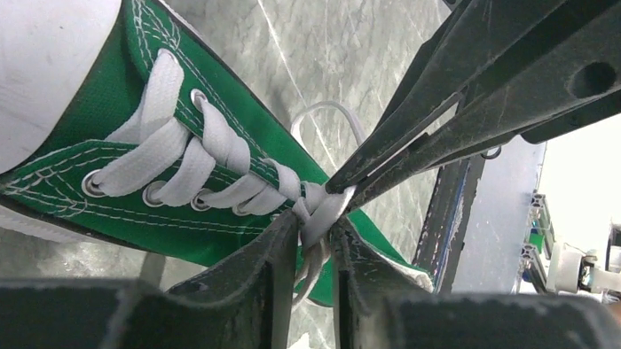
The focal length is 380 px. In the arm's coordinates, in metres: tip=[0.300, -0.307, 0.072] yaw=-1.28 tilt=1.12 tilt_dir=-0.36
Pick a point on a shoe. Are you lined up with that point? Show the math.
Shoe: at (125, 150)
Going straight down, the gripper lands at: (212, 198)
Offset right in the picture: about -0.061 m
Offset up in the picture: about 0.027 m
Picture right, in the arm's axes = (cos(yaw), sin(yaw)) = (cos(-1.28), sin(-1.28)) = (0.287, -0.958)
Picture up, in the arm's axes = (-sin(yaw), cos(yaw)) = (0.958, 0.287)
Move = offset right * picture right + offset up * picture up = -0.061 * (0.287, -0.958) + 0.027 * (0.958, 0.287) = (0.008, 0.066) m
Goal = tip + move = (0.300, -0.307) + (0.008, 0.066) = (0.308, -0.241) m
Distance to move = sqrt(0.008^2 + 0.066^2) = 0.066 m
Lined up (within 0.02 m)? 0.066 >= 0.02, so no
